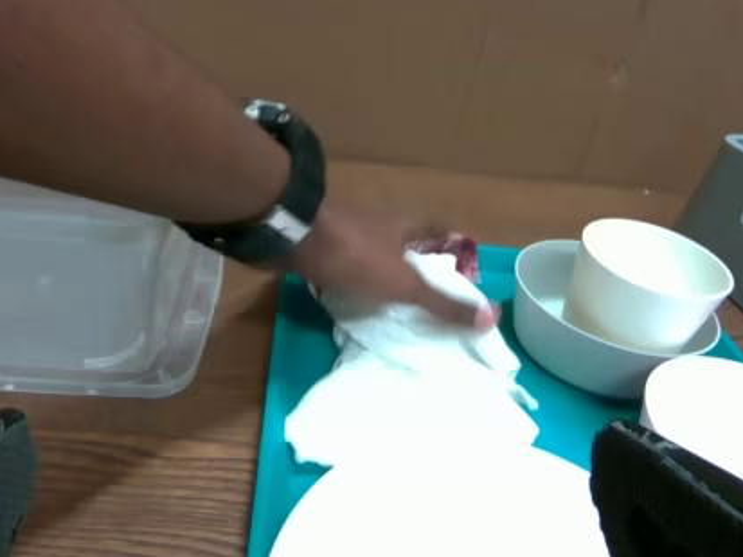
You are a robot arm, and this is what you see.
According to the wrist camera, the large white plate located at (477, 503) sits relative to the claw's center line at 6.1 inches down.
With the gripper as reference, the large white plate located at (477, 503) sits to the right.
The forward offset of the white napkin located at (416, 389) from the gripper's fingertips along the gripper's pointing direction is 6.9 inches.
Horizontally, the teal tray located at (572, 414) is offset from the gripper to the right.
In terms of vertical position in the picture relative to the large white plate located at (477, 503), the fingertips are further up.
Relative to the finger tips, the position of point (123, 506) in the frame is lower.
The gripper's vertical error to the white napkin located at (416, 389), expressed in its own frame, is 5.5 inches down.
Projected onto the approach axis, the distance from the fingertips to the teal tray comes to 7.1 inches.
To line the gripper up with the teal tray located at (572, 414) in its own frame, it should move 5.7 inches right and 6.4 inches down.
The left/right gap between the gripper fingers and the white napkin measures 2.1 inches right.
